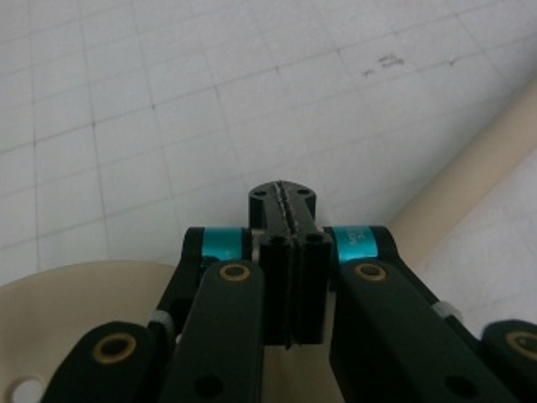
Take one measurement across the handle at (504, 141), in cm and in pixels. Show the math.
Physical span ≈ 1.3 cm
Edges: (488, 125), (522, 158)
Apparent span = √((522 − 488)² + (158 − 125)²) = 47 px
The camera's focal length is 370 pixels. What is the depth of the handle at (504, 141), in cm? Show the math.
Depth = focal length × physical span / apparent span = 370 × 1.3 / 47 = 10.2 cm
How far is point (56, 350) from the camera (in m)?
0.095
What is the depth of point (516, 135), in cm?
10.5
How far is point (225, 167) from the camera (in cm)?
11.9
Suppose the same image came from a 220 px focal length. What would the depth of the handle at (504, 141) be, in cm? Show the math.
Depth = focal length × physical span / apparent span = 220 × 1.3 / 47 = 6.1 cm
